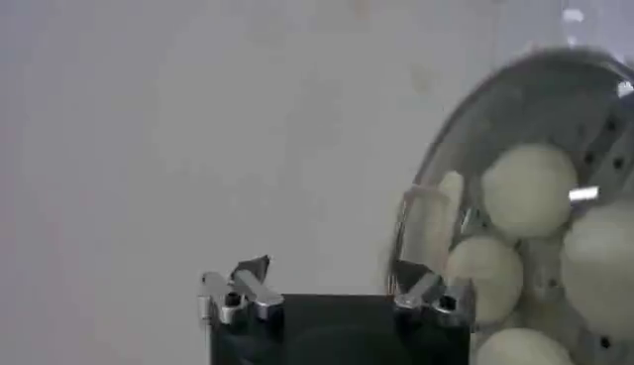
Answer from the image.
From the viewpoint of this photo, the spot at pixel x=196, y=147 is 569 mm away.
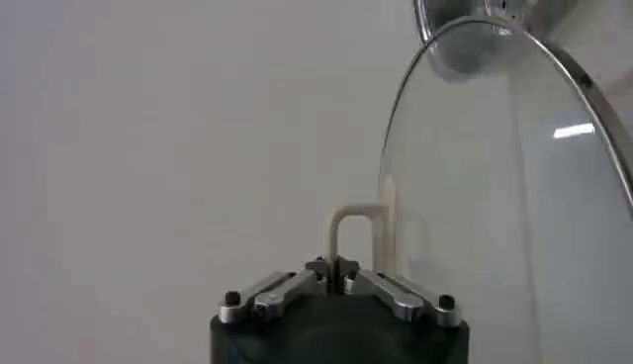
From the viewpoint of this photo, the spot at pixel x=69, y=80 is 563 mm away.
